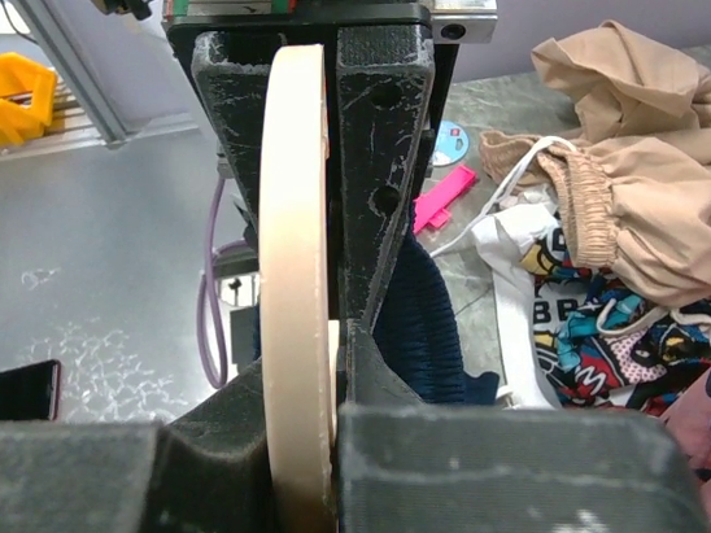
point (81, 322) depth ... 0.658 metres
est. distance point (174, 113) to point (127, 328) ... 0.342 metres
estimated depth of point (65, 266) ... 0.703 metres
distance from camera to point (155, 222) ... 0.724 metres
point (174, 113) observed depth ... 0.819 metres
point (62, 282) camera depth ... 0.691 metres
